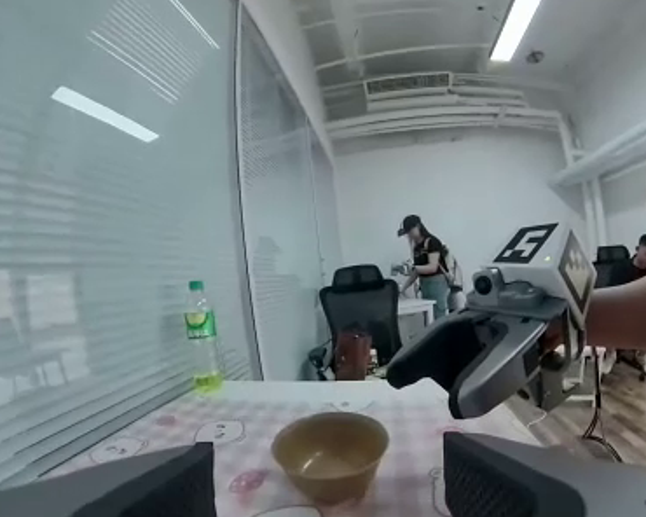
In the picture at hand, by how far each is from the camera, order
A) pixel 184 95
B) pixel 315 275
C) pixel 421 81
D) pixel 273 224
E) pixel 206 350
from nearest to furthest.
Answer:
1. pixel 206 350
2. pixel 184 95
3. pixel 273 224
4. pixel 315 275
5. pixel 421 81

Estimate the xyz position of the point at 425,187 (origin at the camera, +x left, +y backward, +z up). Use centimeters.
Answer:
(-122.8, -309.6, 88.6)

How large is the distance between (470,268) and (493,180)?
3.806 feet

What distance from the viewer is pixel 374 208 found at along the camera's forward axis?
124.77 inches

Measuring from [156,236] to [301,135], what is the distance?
5.261ft

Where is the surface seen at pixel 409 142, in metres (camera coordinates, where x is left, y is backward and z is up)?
(-1.078, -3.212, 1.503)

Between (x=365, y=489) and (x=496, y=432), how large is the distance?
0.19 meters

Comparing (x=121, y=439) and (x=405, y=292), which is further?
(x=405, y=292)

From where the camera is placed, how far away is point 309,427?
0.26 meters

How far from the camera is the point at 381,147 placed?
3.27m

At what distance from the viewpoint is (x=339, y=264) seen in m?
2.84

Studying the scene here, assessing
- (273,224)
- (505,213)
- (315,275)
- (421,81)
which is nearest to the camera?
(273,224)

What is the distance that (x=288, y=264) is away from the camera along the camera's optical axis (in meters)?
1.30

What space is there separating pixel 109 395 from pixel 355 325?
56.65 inches

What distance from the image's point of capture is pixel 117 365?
37.9 cm

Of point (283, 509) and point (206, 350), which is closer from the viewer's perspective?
point (283, 509)

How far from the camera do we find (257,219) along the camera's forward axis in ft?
3.35

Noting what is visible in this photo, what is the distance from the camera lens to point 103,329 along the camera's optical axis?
14.62 inches

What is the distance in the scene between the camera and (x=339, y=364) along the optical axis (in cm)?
131.5

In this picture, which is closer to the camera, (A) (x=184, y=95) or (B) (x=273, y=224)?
(A) (x=184, y=95)

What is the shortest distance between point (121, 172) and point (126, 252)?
0.538ft

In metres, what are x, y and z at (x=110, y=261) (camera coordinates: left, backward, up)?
(0.390, -0.413, 0.009)

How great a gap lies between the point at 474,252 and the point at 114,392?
335.2cm
